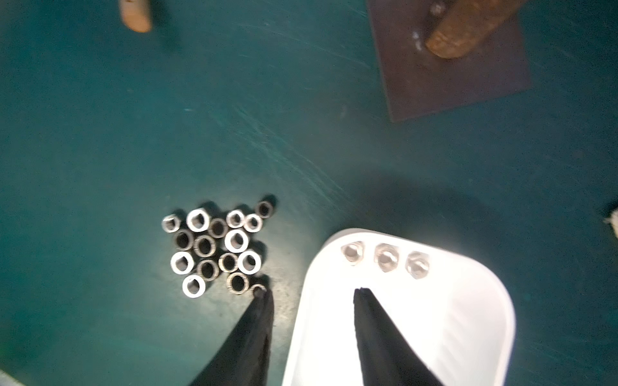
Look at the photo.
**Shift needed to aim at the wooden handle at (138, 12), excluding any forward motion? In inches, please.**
6.6 in to the left, 5.4 in up.

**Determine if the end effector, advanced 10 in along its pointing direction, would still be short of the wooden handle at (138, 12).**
No.

